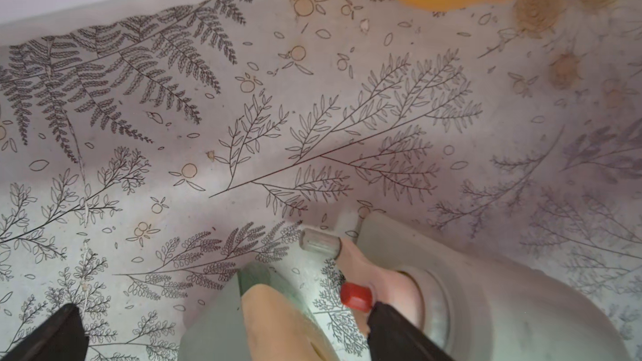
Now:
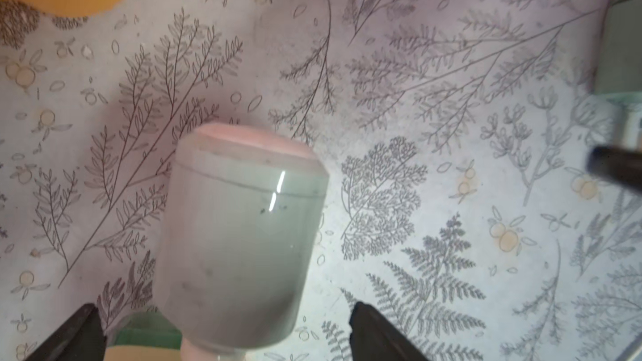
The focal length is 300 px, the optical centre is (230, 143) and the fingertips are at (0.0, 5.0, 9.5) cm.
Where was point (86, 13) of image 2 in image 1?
out of view
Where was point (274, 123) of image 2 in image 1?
[462, 192]
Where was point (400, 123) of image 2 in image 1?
[550, 262]
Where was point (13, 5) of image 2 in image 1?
out of view
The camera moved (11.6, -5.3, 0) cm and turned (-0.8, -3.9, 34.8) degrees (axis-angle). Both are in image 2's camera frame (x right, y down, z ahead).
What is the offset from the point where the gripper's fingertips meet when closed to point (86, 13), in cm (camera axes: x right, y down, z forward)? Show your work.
Same point in image 1: out of view, so can't triangulate
Depth by eye ≈ 14.6 cm
Right of the camera ≈ -7.0 cm
Down from the camera ≈ -6.0 cm
From the fingertips = (right, down, depth) - fingertips = (-7.0, -6.0, 14.6) - (0.0, 5.0, 9.5) = (-7.0, -11.0, 5.1) cm
Would closing now pinch that exact spot? no
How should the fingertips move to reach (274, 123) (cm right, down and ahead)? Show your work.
Same point in image 1: (462, 192)
Lens distortion: small
With the camera's turn undone = (462, 192) rotated by (0.8, 3.9, -34.8) degrees = (480, 35)
Parallax in x = 480 - 274 = 206 px
Pixels from centre = 480 - 230 = 250 px
Depth = (focal length · move right - pixels from centre · move ahead) / parallax = (300 · 11.6 - 250 · 0) / 206 = (3480 - 0) / 206 = 3480 / 206 = 16.9 cm
Right of the camera = (x - centre x) · depth / focal length = (274 - 230) · 16.9 / 300 = 2.5 cm
Down from the camera = (y - centre y) · depth / focal length = (123 - 143) · 16.9 / 300 = -1.1 cm
From the fingertips = (right, down, depth) - fingertips = (2.5, -1.1, 16.9) - (0.0, 5.0, 9.5) = (2.5, -6.1, 7.4) cm
Would closing now pinch that exact spot? no
